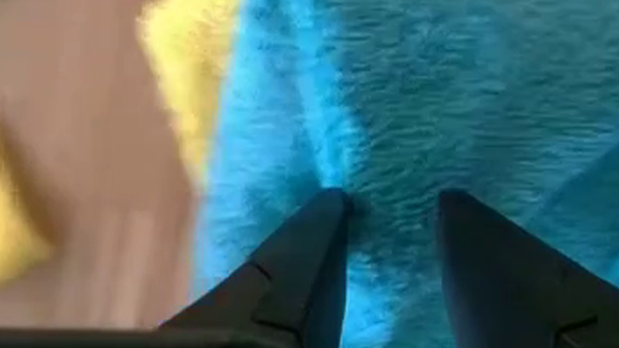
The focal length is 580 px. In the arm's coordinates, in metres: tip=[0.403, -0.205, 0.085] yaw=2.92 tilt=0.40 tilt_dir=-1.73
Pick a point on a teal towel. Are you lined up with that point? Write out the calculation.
Teal towel: at (387, 151)
Going straight down, the gripper lands at: (399, 219)
Gap right in the image ≈ -0.003 m
Gap up in the image ≈ 0.013 m
Image right, in the arm's axes = (cos(yaw), sin(yaw)) = (cos(2.92), sin(2.92)) = (-0.976, 0.220)
Image up, in the arm's axes = (-sin(yaw), cos(yaw)) = (-0.220, -0.976)
Move = gap right × image right + gap up × image up = -0.003 × (-0.976, 0.220) + 0.013 × (-0.220, -0.976) = (0.000, -0.013) m
New position = tip + move = (0.403, -0.205) + (0.000, -0.013) = (0.403, -0.218) m
Distance to move = √(0.000² + (-0.013)²) = 0.013 m
Lined up (within 0.02 m)? 0.013 < 0.02, so yes
